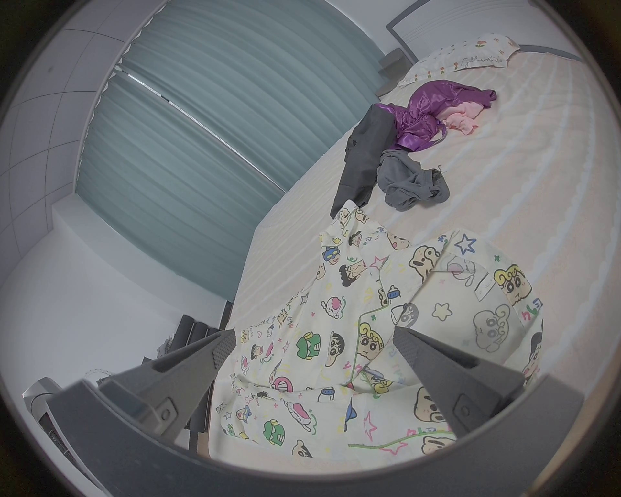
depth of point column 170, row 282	167 cm
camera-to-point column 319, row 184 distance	77 cm
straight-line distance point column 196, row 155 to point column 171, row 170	31 cm
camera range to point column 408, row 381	13 cm
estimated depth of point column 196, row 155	118 cm
